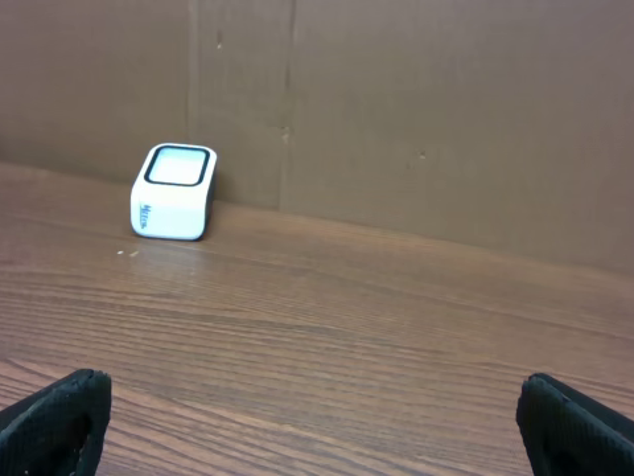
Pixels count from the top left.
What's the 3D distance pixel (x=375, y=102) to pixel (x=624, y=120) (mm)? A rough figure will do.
306 mm

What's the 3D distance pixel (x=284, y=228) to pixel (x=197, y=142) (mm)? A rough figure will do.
190 mm

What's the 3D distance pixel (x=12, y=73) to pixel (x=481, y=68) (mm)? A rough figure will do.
700 mm

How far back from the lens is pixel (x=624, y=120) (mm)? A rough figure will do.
524 mm

